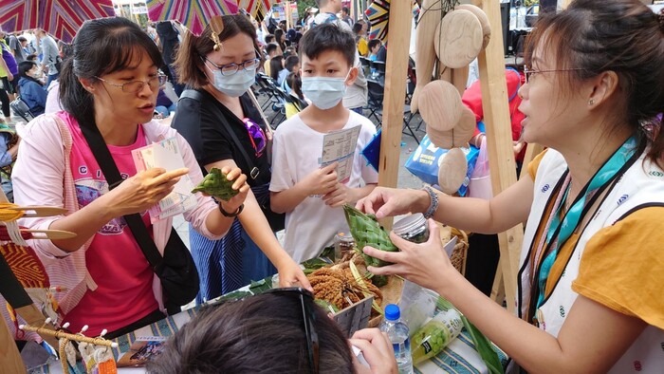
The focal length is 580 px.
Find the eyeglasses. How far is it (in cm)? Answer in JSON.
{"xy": [138, 84], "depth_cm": 137.0}
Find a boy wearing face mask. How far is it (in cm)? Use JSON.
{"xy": [305, 147], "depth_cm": 182.1}
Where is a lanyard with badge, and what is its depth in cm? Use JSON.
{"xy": [577, 212], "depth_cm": 112.8}
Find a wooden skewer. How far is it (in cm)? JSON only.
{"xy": [69, 336], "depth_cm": 113.0}
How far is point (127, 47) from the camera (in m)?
1.337
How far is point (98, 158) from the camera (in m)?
1.357
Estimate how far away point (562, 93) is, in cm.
110.1
